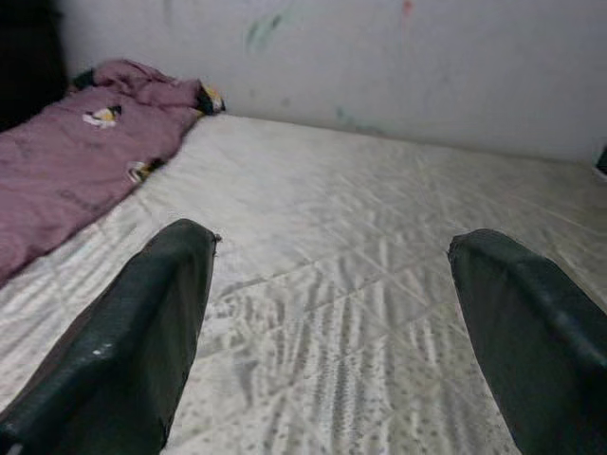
- What's the distance to pixel x=433, y=199 from the camera position (centimeters)? Roughly is fine.
- 98 centimetres
- Guess how far pixel x=195, y=177 is from the lens. Measure in centimeters. Roughly is fine.
- 96 centimetres
- How far is pixel x=366, y=144 from me, looking through this camera (centimeters)? Roughly is fine.
- 125 centimetres
